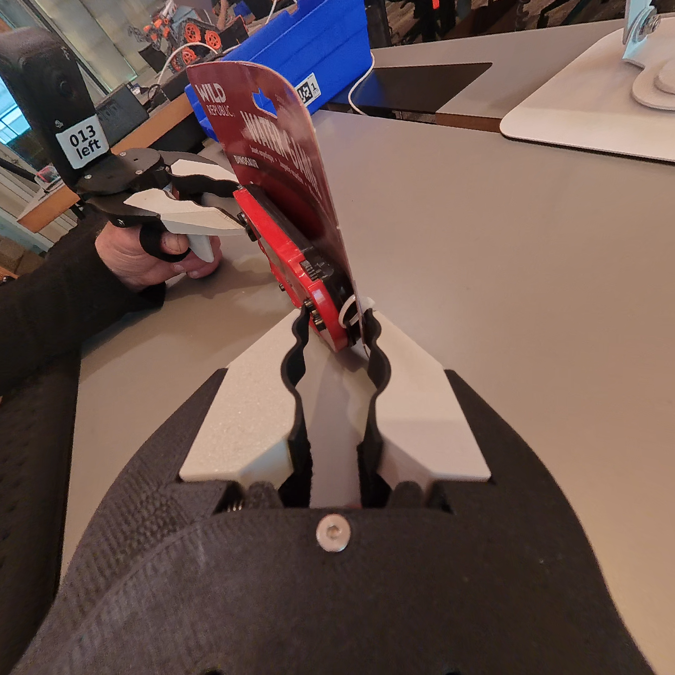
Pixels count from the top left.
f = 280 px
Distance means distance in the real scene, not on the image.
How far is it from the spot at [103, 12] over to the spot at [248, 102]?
686.7 centimetres
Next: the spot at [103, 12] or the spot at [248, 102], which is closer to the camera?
the spot at [248, 102]
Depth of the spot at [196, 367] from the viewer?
26.4 centimetres
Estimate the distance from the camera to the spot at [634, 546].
10.7 centimetres
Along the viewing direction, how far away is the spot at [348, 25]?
43.3 centimetres
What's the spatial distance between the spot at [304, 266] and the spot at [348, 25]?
52.9 centimetres
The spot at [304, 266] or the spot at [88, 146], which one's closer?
the spot at [304, 266]
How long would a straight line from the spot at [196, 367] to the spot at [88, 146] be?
20.8 centimetres
